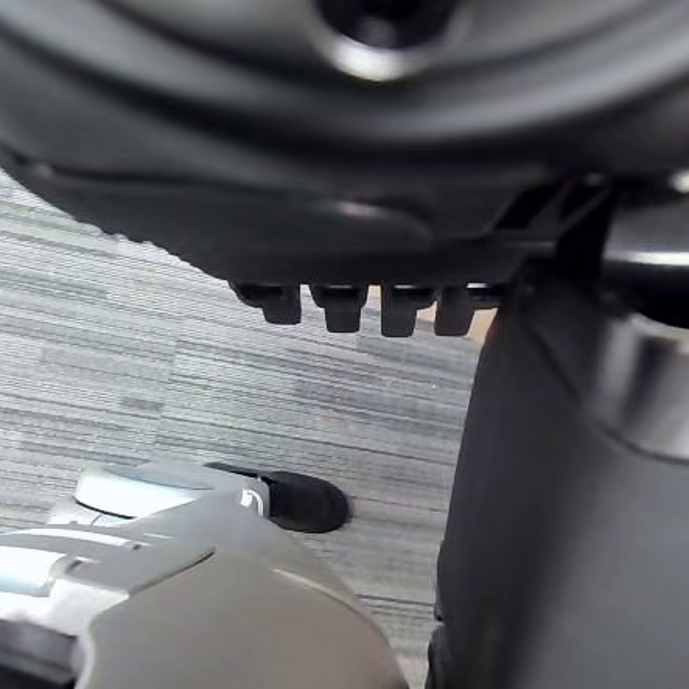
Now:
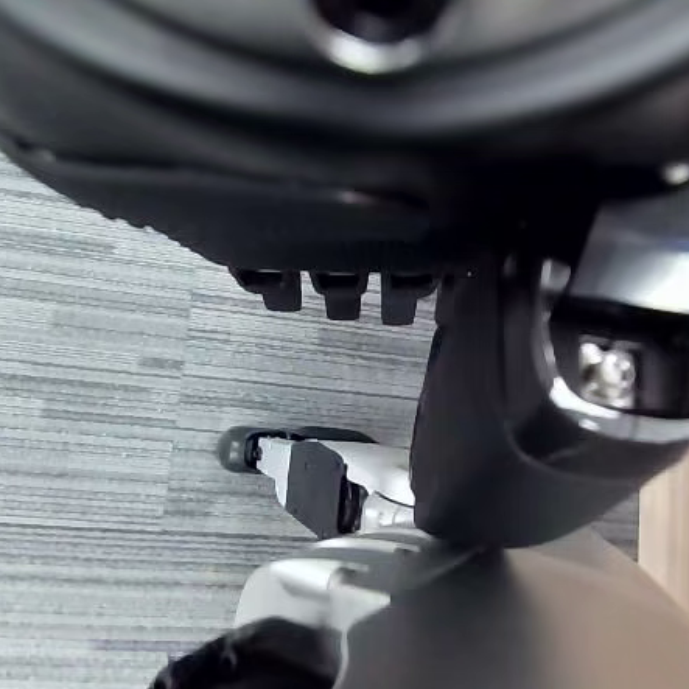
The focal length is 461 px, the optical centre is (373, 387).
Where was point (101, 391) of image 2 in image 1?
[80, 427]
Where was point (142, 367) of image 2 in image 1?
[122, 407]
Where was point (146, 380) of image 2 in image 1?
[125, 419]
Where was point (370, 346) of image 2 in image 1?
[343, 399]
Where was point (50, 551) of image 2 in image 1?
hidden
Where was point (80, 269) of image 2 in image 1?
[72, 311]
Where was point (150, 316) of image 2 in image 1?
[134, 358]
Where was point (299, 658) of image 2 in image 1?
moved
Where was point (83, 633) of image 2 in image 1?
hidden
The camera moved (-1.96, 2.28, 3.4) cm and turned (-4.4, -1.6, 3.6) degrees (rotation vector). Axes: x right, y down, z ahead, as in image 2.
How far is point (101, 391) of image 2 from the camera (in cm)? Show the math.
Same point in image 1: (80, 427)
Lens distortion: small
Corrected for the turn = (80, 427) rotated by (4.4, 1.6, -3.6) degrees = (101, 409)
Shift in y = 409 - 391 = 18 px
Pixels from centre = 409 - 387 = 22 px
Depth = (focal length * move down - pixels from centre * move ahead) / shift = (461 * 2.28 - 22 * 3.4) / 18 = (1051.08 - 74.8) / 18 = 976.28 / 18 = 54.2 cm
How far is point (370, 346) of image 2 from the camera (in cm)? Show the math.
Same point in image 1: (343, 399)
Lens distortion: small
Corrected for the turn = (343, 399) rotated by (4.4, 1.6, -3.6) degrees = (356, 365)
Shift in y = 365 - 346 = 19 px
Pixels from centre = 365 - 387 = -22 px
Depth = (focal length * move down - pixels from centre * move ahead) / shift = (461 * 2.28 - (-22) * 3.4) / 19 = (1051.08 - (-74.8)) / 19 = 1125.88 / 19 = 59.3 cm
